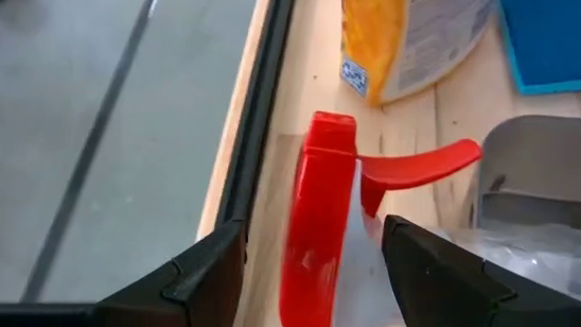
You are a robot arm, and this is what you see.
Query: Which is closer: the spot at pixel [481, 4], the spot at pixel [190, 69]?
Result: spot at pixel [481, 4]
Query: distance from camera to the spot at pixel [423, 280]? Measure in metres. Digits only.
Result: 0.081
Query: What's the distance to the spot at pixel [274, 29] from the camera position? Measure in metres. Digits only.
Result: 0.313
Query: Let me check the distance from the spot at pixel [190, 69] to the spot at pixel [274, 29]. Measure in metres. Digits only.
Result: 1.375
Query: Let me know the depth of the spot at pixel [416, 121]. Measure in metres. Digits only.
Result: 0.262
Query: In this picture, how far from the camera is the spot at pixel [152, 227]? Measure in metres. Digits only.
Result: 1.292
